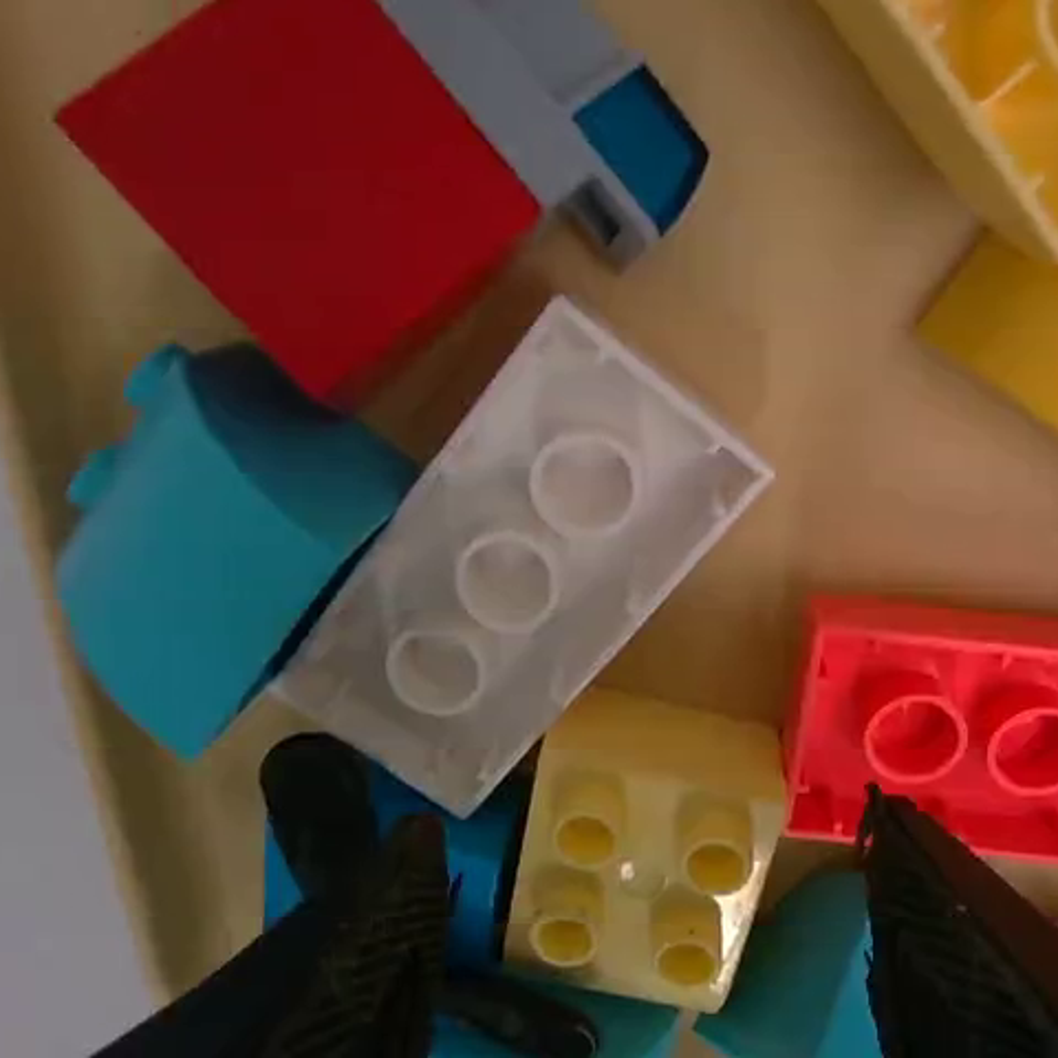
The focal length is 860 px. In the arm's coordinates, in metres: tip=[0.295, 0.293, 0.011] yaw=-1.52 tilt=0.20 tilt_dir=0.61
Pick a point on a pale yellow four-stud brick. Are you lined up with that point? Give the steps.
Pale yellow four-stud brick: at (649, 851)
Where the gripper would land: (672, 764)
Offset right in the picture: about -0.003 m
Offset up in the picture: about -0.012 m
Picture right, in the arm's axes = (cos(yaw), sin(yaw)) = (cos(-1.52), sin(-1.52)) = (0.051, -0.999)
Picture up, in the arm's axes = (-sin(yaw), cos(yaw)) = (0.999, 0.051)
Move = offset right * picture right + offset up * picture up = -0.003 * (0.051, -0.999) + (-0.012) * (0.999, 0.051) = (-0.012, 0.002) m
Target = tip + move = (0.295, 0.293) + (-0.012, 0.002) = (0.283, 0.295) m
Length of the move = sqrt((-0.012)^2 + 0.002^2) = 0.012 m
Lined up (within 0.02 m)? 0.012 < 0.02, so yes
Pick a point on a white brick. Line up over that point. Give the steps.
White brick: at (525, 552)
Where the gripper would land: (672, 764)
Offset right in the picture: about -0.019 m
Offset up in the picture: about 0.028 m
Picture right, in the arm's axes = (cos(yaw), sin(yaw)) = (cos(-1.52), sin(-1.52)) = (0.051, -0.999)
Picture up, in the arm's axes = (-sin(yaw), cos(yaw)) = (0.999, 0.051)
Move = offset right * picture right + offset up * picture up = -0.019 * (0.051, -0.999) + 0.028 * (0.999, 0.051) = (0.027, 0.020) m
Target = tip + move = (0.295, 0.293) + (0.027, 0.020) = (0.322, 0.313) m
Length of the move = sqrt(0.027^2 + 0.020^2) = 0.034 m
Lined up before moving (within 0.02 m)? 0.034 >= 0.02, so no
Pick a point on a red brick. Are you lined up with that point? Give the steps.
Red brick: at (1034, 737)
Where the gripper would land: (672, 764)
Offset right in the picture: about 0.048 m
Offset up in the picture: about 0.001 m
Picture right, in the arm's axes = (cos(yaw), sin(yaw)) = (cos(-1.52), sin(-1.52)) = (0.051, -0.999)
Picture up, in the arm's axes = (-sin(yaw), cos(yaw)) = (0.999, 0.051)
Move = offset right * picture right + offset up * picture up = 0.048 * (0.051, -0.999) + 0.001 * (0.999, 0.051) = (0.003, -0.048) m
Target = tip + move = (0.295, 0.293) + (0.003, -0.048) = (0.298, 0.245) m
Length of the move = sqrt(0.003^2 + (-0.048)^2) = 0.048 m
Lined up (within 0.02 m)? 0.048 >= 0.02, so no
